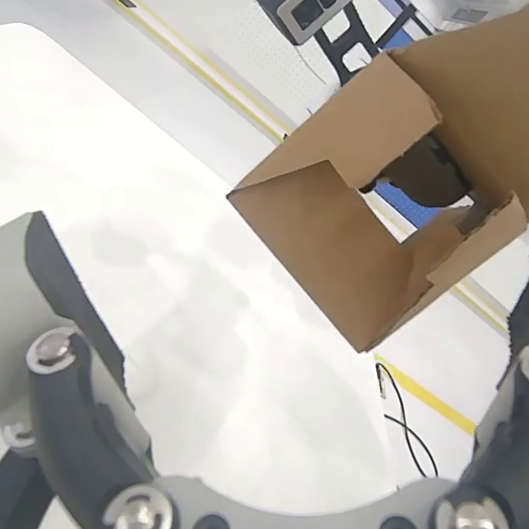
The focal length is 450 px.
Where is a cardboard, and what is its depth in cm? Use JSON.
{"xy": [514, 94], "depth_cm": 13.2}
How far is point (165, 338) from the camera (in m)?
0.352
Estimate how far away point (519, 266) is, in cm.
359.6
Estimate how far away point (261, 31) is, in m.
2.881
